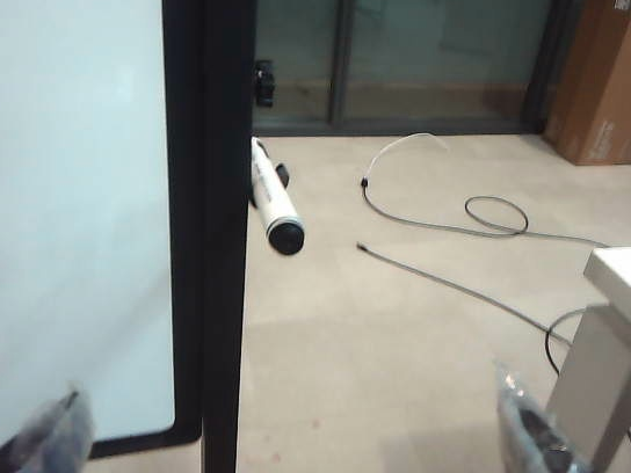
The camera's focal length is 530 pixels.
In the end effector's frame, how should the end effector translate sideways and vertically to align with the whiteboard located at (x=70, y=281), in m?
It's 0.127 meters left and 0.092 meters down in the gripper's frame.
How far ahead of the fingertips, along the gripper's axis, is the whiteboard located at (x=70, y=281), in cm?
13.5 centimeters.
